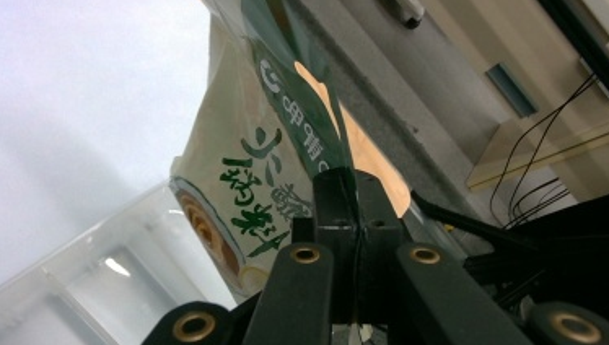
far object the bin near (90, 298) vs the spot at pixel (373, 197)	The bin near (90, 298)
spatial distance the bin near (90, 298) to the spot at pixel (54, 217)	0.06 meters
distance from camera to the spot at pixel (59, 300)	0.24 meters
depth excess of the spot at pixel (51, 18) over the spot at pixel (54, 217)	0.05 meters
